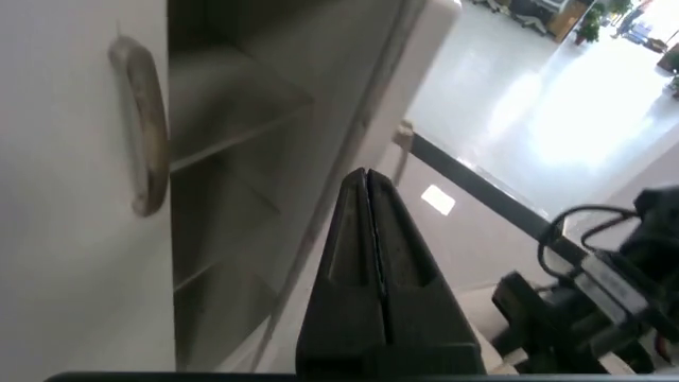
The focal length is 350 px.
Please tell me the depth of the point at (655, 231) as seen from the camera.
1) 126 cm
2) 58 cm
3) 27 cm
3)
camera to the point at (547, 332) distance pls
1) 9 cm
2) 26 cm
3) 15 cm
4) 5 cm
2)
What is the depth value of the point at (607, 343)?
1) 111 cm
2) 53 cm
3) 25 cm
3)
depth of the point at (505, 344)
1) 28 cm
2) 13 cm
1)
What is the distance between the camera and the point at (521, 318)?
1) 28 cm
2) 59 cm
1)
i need the depth for the point at (540, 339)
1) 49 cm
2) 14 cm
3) 92 cm
4) 27 cm
4)
How far back from the lens is the point at (556, 323)?
1) 26 cm
2) 16 cm
3) 10 cm
1)
